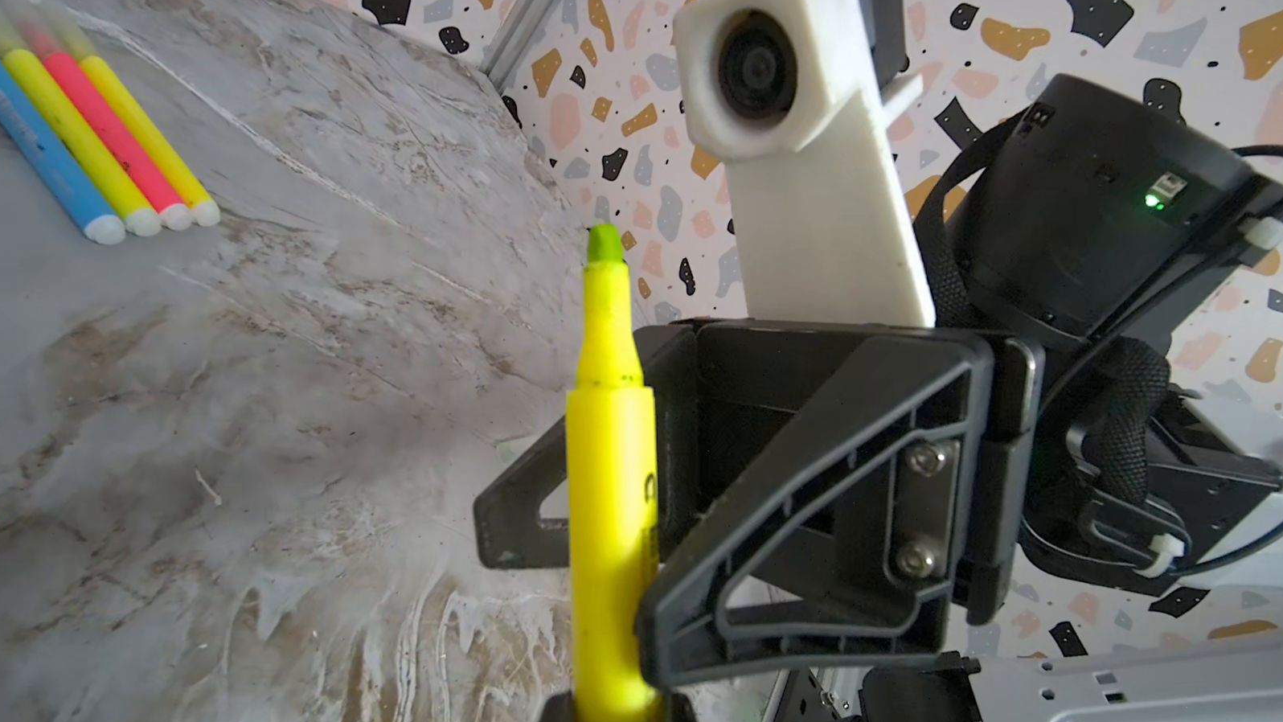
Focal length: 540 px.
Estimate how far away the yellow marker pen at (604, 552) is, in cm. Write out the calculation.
Physical span ≈ 1.4 cm
Opposite edges: (570, 554), (657, 551)
Span in the image = √((657 − 570)² + (554 − 551)²) = 87 px
Depth = focal length × physical span ÷ span in the image = 540 × 1.4 ÷ 87 = 8.7 cm
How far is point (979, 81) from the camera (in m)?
0.524
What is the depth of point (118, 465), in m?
0.223
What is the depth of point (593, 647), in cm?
8.5
